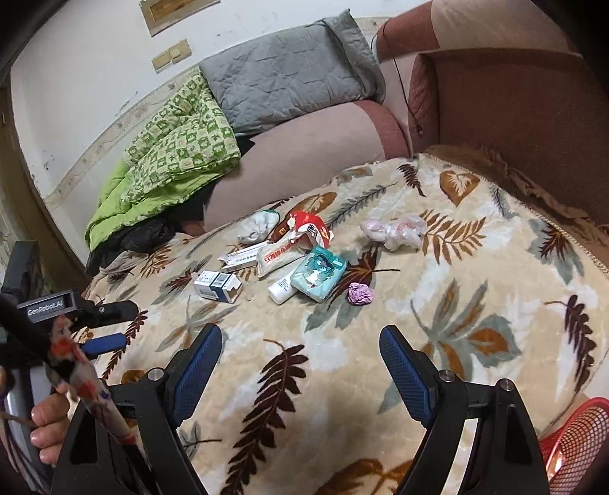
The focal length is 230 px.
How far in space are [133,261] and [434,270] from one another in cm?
81.5

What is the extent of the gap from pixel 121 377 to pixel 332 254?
43.9 centimetres

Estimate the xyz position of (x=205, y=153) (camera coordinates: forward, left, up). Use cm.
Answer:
(57.4, 27.2, 31.3)

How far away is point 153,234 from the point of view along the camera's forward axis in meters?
0.62

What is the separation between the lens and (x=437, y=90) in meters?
0.51

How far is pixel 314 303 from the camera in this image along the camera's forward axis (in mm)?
317

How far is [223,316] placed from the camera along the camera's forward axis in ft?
1.16

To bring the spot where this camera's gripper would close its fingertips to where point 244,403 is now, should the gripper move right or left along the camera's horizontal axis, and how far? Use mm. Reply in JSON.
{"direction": "left", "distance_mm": 64}

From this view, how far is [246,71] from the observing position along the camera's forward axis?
554 mm

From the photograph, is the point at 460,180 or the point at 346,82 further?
the point at 346,82

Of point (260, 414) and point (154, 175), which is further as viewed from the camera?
point (154, 175)

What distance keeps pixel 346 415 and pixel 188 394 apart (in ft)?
0.55

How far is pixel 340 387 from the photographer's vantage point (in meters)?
0.21

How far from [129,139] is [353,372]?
114.6cm

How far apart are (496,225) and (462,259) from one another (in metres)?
0.12

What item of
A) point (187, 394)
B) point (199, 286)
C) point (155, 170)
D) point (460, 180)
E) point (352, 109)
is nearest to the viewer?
point (187, 394)

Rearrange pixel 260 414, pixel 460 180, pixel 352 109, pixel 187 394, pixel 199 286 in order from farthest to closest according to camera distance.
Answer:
pixel 352 109, pixel 460 180, pixel 199 286, pixel 260 414, pixel 187 394

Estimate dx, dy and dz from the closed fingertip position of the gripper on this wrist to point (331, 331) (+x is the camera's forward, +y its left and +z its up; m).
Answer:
(0.139, -0.036, -0.044)

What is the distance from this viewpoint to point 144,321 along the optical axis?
0.41 meters

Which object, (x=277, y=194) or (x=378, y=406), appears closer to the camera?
(x=378, y=406)

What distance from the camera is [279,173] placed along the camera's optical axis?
0.64m

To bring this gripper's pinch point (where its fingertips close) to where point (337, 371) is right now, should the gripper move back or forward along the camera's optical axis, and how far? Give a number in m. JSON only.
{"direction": "forward", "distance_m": 0.095}

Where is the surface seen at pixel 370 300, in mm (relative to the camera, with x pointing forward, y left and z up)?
(277, -86, -45)

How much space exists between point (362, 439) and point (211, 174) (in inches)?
27.56

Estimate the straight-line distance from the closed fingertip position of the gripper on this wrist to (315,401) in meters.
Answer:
0.13

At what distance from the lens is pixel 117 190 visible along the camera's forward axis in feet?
2.15

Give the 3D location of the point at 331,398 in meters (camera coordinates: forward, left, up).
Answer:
(0.203, -0.030, -0.134)
